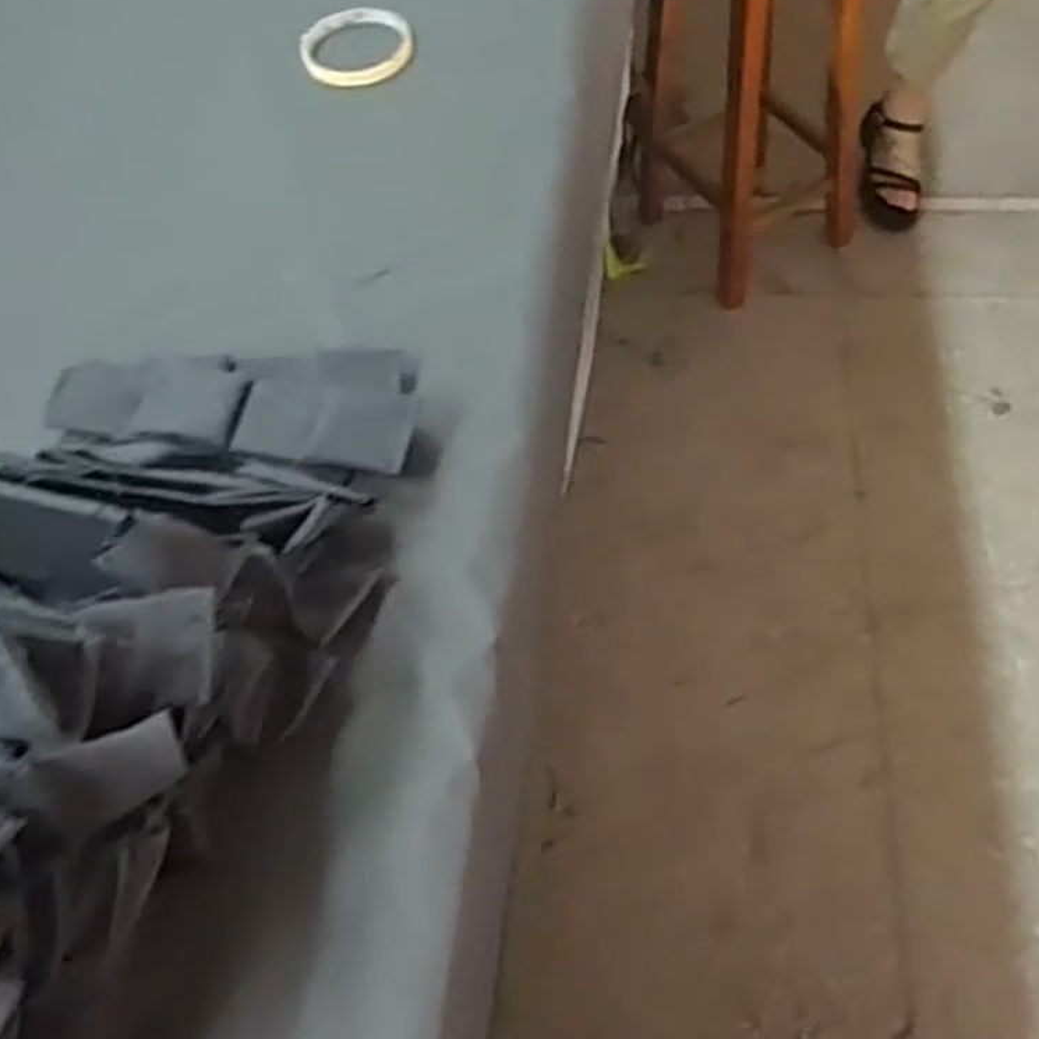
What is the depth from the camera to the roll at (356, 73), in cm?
78.6
